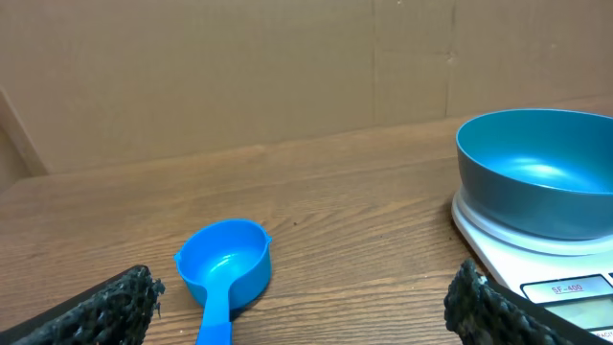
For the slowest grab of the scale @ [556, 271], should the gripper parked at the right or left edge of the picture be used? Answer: Left
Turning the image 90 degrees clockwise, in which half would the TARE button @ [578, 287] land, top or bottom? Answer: Bottom
